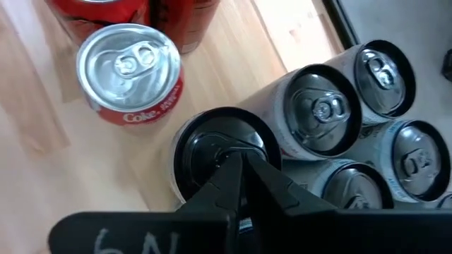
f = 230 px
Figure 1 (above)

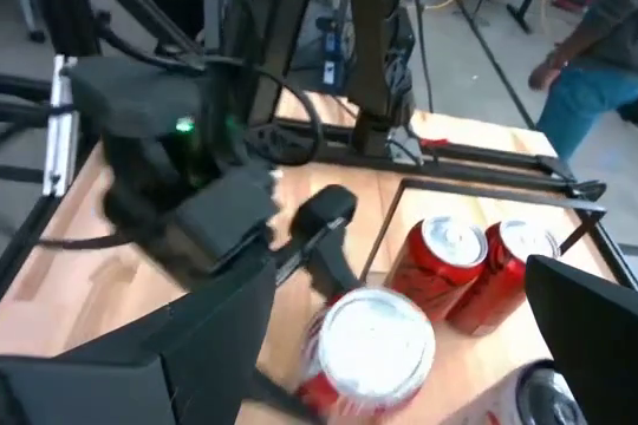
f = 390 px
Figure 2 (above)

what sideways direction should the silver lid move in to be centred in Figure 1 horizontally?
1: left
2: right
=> 2
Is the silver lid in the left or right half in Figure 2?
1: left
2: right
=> 2
